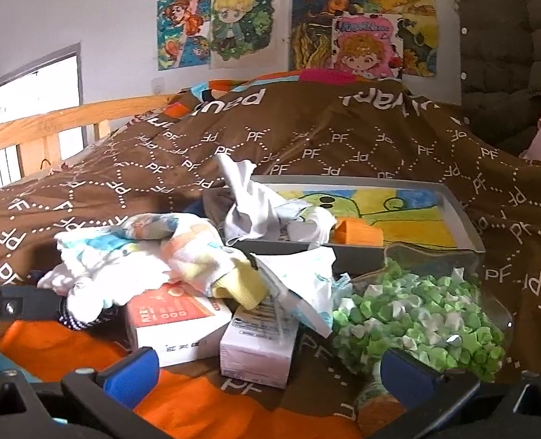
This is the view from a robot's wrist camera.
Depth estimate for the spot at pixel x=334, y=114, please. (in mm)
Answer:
712
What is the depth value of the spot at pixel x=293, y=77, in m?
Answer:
0.860
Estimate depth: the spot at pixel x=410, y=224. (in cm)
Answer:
45.4
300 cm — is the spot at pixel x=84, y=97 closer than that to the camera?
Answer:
Yes.
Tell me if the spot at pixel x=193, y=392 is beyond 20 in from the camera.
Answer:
No.
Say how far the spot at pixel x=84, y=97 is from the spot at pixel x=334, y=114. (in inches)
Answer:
54.0
